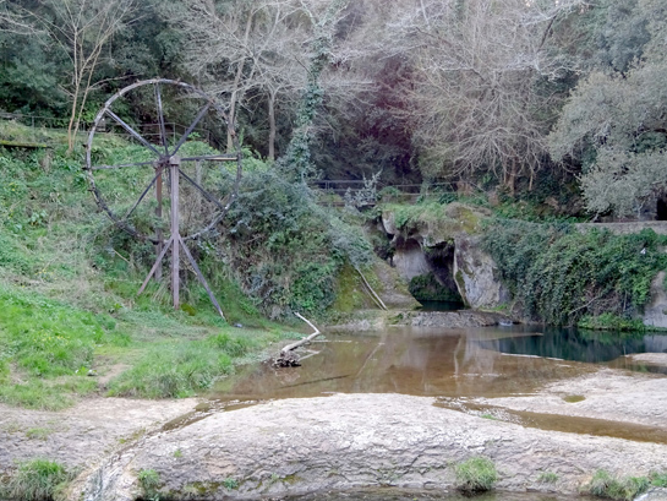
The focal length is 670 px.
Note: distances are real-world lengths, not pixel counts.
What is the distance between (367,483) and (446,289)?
2397 centimetres

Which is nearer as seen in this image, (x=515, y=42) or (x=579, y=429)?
(x=579, y=429)

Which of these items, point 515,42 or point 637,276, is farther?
point 515,42

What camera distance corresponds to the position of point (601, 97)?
18.9 metres

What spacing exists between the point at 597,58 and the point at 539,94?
3.38m

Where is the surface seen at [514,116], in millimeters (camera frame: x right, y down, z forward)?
(7192, -5297, 26681)

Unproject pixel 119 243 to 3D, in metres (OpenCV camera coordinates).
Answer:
(-6.21, -0.21, 19.37)

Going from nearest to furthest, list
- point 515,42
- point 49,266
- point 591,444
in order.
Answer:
point 591,444 → point 49,266 → point 515,42

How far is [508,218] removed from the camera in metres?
27.1

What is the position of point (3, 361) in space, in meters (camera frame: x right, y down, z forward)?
(-5.31, 1.79, 10.72)

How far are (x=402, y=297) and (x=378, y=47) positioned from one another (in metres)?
11.8

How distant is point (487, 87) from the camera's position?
1059 inches

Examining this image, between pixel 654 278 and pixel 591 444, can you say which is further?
pixel 654 278

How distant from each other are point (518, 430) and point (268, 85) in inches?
847

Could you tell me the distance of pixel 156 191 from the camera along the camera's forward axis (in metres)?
19.8

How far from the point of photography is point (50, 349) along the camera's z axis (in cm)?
1149

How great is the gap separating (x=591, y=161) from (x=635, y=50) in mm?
4358

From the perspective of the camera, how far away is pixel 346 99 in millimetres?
30016

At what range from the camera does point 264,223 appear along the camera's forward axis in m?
21.4

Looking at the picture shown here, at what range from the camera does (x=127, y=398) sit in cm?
1051

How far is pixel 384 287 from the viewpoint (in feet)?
77.4

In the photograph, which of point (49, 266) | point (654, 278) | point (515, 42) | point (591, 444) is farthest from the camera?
point (515, 42)

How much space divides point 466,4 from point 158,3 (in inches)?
507
